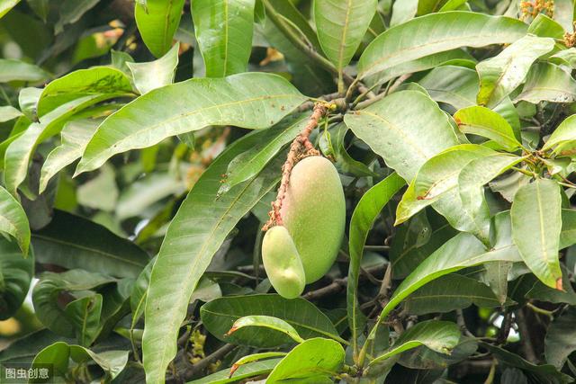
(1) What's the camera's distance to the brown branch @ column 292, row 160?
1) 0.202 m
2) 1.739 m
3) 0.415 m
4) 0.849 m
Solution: 4)
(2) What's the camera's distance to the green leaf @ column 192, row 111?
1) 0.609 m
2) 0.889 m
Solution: 2)
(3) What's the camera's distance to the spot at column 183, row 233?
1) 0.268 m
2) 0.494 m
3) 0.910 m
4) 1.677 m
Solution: 3)
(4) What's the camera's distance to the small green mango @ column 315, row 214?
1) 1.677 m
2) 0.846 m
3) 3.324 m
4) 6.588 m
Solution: 2)
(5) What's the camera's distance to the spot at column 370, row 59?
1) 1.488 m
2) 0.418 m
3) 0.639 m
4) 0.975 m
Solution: 4)
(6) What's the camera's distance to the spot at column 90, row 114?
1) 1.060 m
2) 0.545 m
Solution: 1)
